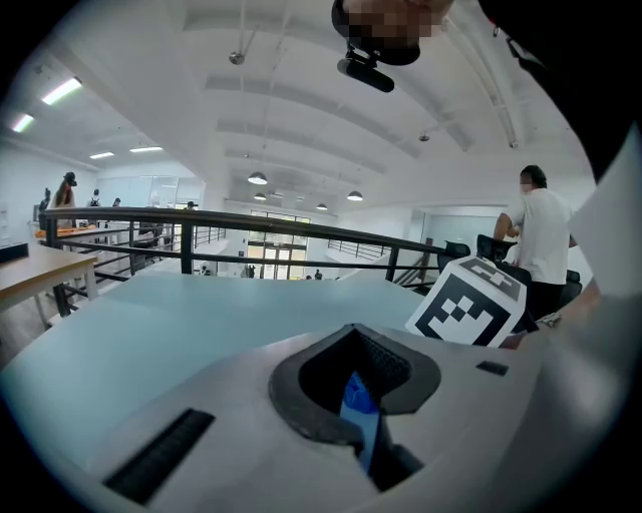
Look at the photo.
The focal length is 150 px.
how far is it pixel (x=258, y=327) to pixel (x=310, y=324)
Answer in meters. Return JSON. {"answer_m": 0.12}
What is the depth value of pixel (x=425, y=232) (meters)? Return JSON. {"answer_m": 4.63}
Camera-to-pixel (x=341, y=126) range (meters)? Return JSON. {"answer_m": 3.10}
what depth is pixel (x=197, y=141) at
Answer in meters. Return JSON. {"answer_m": 2.52}
